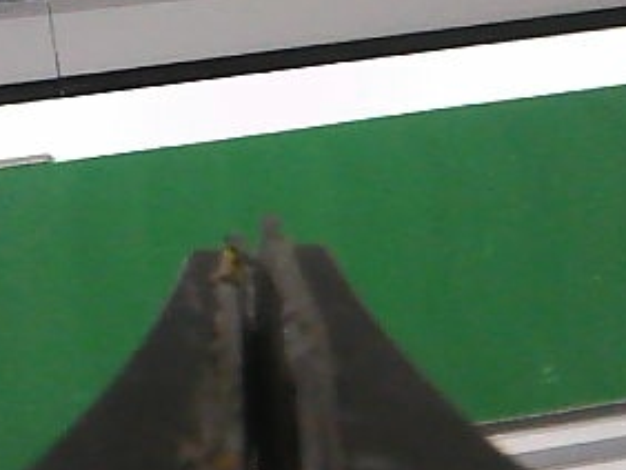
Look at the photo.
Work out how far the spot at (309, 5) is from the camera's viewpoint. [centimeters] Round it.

56 centimeters

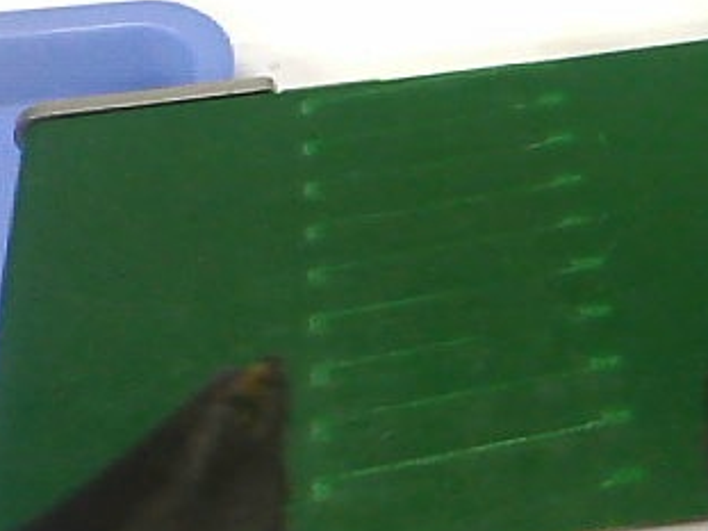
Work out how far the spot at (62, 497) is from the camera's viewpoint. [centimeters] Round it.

28 centimeters

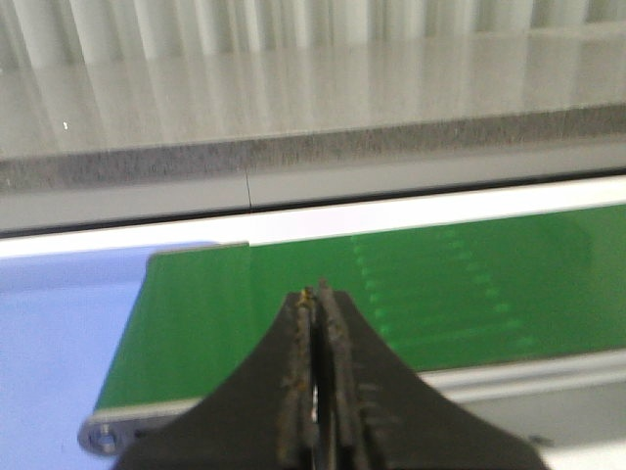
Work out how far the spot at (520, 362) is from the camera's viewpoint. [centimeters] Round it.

25 centimeters

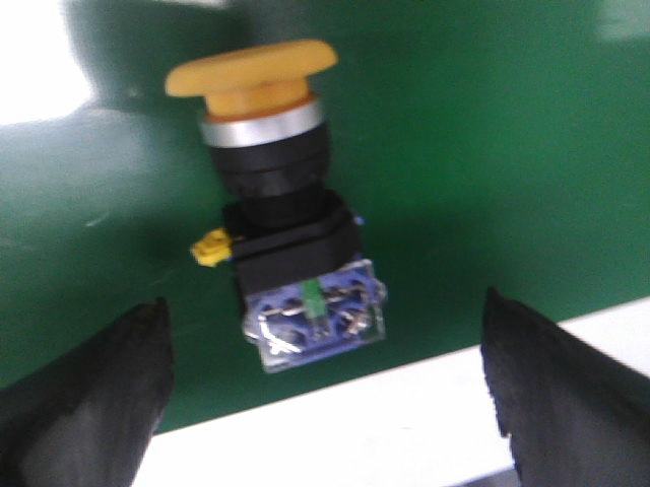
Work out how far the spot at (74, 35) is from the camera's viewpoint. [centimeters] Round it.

11 centimeters

